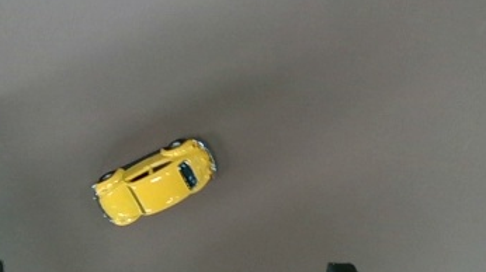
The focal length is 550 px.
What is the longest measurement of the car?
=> Approximately 4.1 inches.
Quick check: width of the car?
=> 1.9 inches wide.
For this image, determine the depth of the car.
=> Looks like 17.7 inches.
